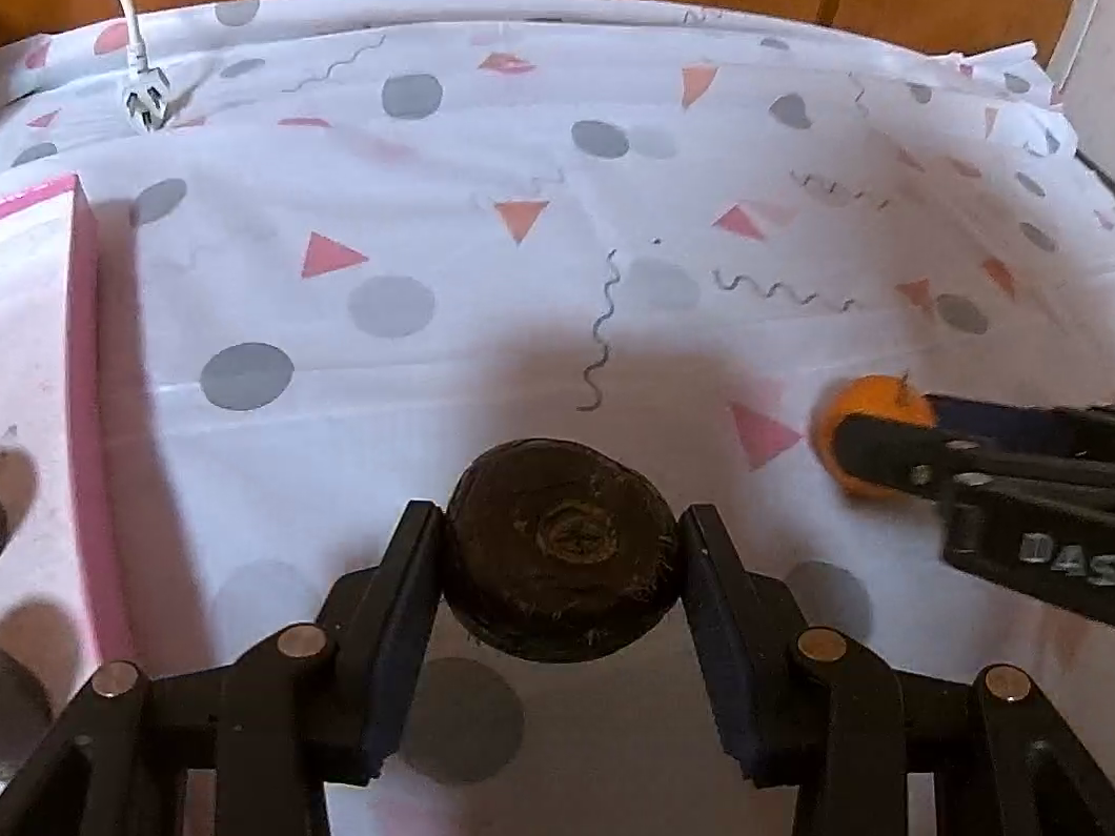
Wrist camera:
In standard pixel coordinates, does the dark round fruit at 561,566 have a larger x-coordinate than the orange at 876,394?
Answer:
No.
Does the orange at 876,394 lie within pixel columns 0 to width / 2?
Answer:
No.
Does `assert z(the orange at 876,394) <= z(the dark round fruit at 561,566)` pass, with z the distance along the camera's optical axis?
Answer:
No.
